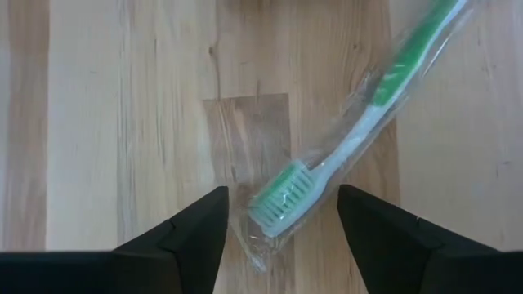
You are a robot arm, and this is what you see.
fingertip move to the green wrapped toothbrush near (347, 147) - right by 2.5 cm, up by 1.9 cm and forward by 0.7 cm
